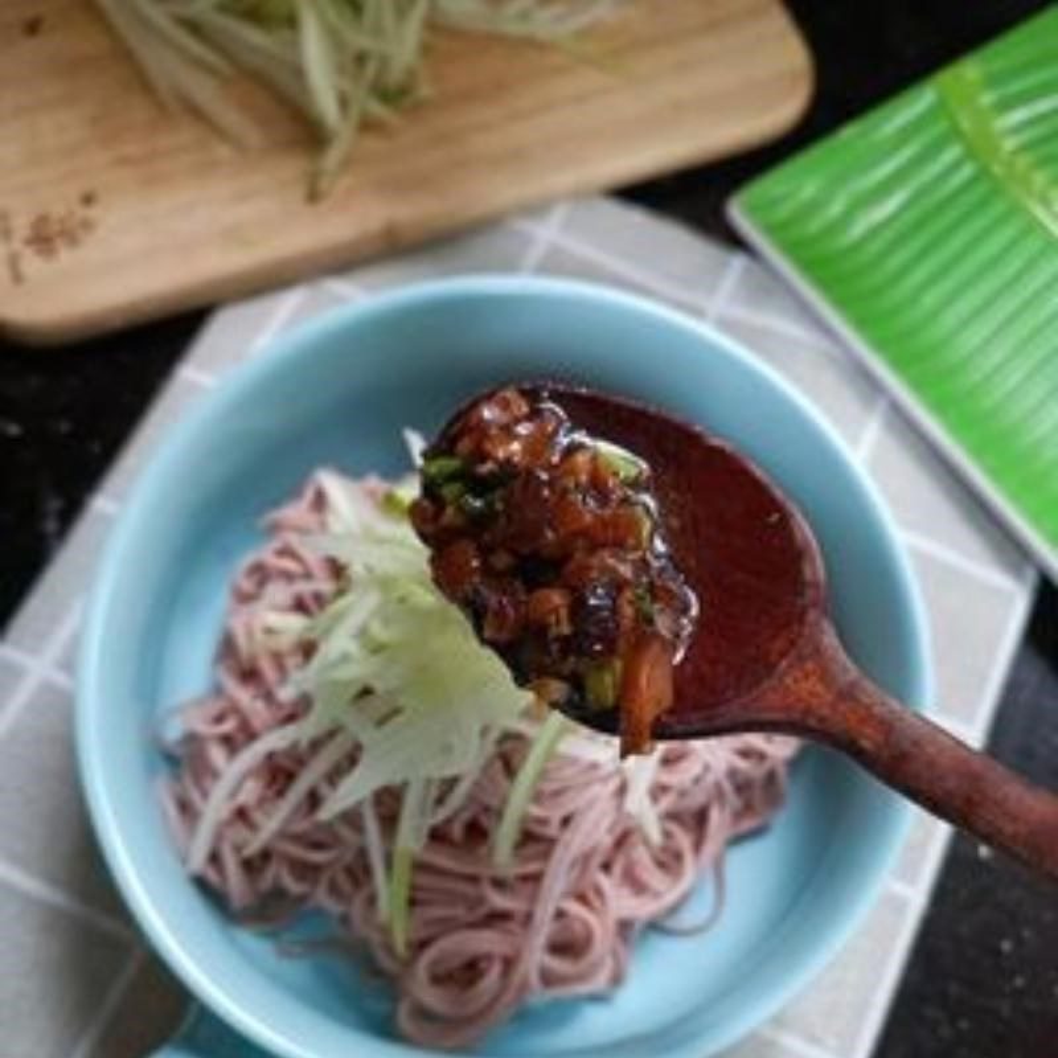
larger camera distance the diced vegetable in sauce at pixel 557,558 or the pink rice noodle at pixel 454,868 ... pink rice noodle
distance pixel 213,339 to the pink rice noodle at pixel 454,868 (inches) ... 6
pixel 172,147 z distance from camera (inches) ... 26
